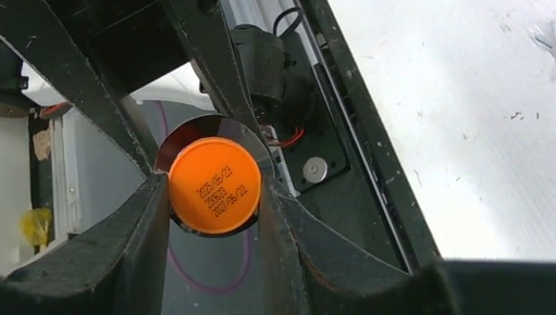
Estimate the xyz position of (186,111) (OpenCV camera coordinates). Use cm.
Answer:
(-13.6, -6.9, 68.9)

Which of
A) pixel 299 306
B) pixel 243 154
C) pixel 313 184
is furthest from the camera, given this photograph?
pixel 313 184

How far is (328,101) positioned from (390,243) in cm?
17.1

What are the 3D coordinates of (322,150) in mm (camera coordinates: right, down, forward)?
(48, -8, 531)

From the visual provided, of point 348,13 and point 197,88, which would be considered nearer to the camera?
point 197,88

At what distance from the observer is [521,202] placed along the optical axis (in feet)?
1.361

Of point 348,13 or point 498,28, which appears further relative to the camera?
point 348,13

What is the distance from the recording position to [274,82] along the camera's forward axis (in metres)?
0.456

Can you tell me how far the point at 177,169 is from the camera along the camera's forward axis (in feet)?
0.453

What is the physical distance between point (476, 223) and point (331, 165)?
0.497ft

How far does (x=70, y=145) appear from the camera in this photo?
0.883 meters

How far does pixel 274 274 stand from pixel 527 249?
36.7cm

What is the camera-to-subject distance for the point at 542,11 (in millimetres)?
432

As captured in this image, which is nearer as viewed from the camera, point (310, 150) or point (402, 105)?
point (402, 105)

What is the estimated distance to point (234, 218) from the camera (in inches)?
5.57

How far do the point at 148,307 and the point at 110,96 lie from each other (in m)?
0.104

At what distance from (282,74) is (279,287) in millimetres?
393

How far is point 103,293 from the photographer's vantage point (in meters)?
0.061

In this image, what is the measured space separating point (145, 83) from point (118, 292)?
16.8 cm

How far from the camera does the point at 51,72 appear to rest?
16.4cm

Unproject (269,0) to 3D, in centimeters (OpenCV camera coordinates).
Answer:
(-1.2, -21.3, 63.2)

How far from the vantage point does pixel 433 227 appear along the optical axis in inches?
17.80

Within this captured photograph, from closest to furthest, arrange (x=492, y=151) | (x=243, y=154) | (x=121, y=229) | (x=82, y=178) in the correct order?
(x=121, y=229)
(x=243, y=154)
(x=492, y=151)
(x=82, y=178)
